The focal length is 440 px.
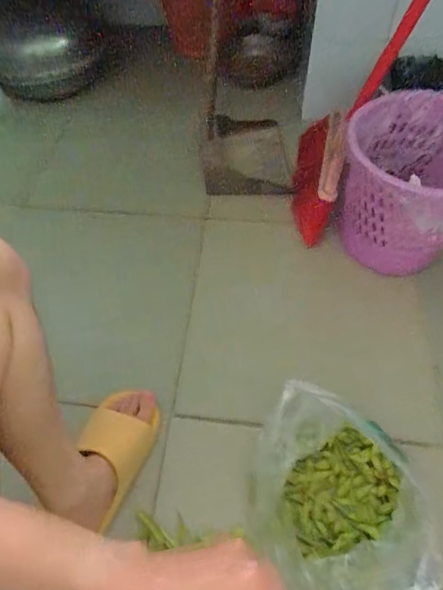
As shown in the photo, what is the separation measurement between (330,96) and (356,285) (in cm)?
48.7

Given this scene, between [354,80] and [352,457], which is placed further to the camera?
[354,80]

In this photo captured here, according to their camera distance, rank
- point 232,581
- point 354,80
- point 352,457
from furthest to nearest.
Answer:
point 354,80
point 352,457
point 232,581

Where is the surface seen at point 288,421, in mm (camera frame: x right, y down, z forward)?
(88, 165, 602)

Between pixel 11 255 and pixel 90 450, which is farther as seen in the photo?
pixel 90 450

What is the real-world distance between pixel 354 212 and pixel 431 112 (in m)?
0.205

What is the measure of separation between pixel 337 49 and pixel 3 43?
2.543 feet

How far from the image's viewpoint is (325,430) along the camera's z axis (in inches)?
24.01

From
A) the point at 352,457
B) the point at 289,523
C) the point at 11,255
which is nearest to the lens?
the point at 11,255

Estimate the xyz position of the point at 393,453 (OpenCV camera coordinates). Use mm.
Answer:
(204, 186, 553)

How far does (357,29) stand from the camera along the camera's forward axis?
0.877m

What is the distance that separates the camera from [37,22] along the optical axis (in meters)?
0.897

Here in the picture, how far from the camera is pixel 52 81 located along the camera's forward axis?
3.514ft

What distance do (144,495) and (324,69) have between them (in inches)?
36.22

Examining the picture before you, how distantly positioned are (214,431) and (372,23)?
84.0 cm

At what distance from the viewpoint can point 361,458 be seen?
618 mm

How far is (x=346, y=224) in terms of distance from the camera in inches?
30.52

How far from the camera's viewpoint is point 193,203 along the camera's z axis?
0.954 m

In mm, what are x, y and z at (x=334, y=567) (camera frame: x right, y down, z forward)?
(128, 312, 542)

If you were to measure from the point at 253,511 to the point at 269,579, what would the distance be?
25.6 cm

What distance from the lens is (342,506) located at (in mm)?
604

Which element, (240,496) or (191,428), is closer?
(240,496)

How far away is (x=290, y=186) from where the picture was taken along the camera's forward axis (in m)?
0.899
